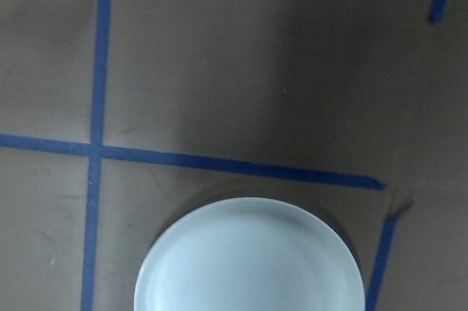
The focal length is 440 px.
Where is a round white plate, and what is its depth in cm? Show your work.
Location: (249, 299)
Edges: (134, 305), (363, 305)
Size in the image = 363 - 134 = 229 px
Actual size ≈ 18.3 cm
Distance = focal length * actual size / size in the image = 440 * 18.3 / 229 = 35.2 cm
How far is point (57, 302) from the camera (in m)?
0.38
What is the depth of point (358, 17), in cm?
31.5
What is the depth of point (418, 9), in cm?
31.2
